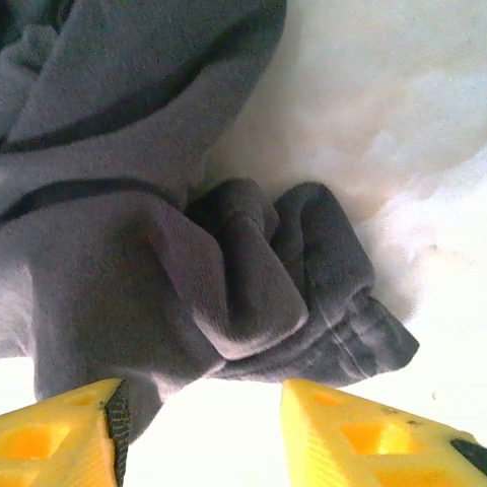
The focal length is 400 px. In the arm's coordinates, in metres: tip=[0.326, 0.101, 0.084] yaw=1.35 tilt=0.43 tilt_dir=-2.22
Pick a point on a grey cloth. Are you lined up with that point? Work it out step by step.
Grey cloth: pixel (61, 121)
Spot straight below the gripper: (238, 345)
Gap right in the picture: about -0.057 m
Gap up in the picture: about 0.063 m
Picture right, in the arm's axes = (cos(yaw), sin(yaw)) = (cos(1.35), sin(1.35)) = (0.219, 0.976)
Picture up, in the arm's axes = (-sin(yaw), cos(yaw)) = (-0.976, 0.219)
Move = gap right * picture right + gap up * picture up = -0.057 * (0.219, 0.976) + 0.063 * (-0.976, 0.219) = (-0.074, -0.042) m
Goal = tip + move = (0.326, 0.101) + (-0.074, -0.042) = (0.252, 0.059) m
Distance to move = sqrt((-0.074)^2 + (-0.042)^2) = 0.085 m
Lined up (within 0.02 m)? 0.085 >= 0.02, so no
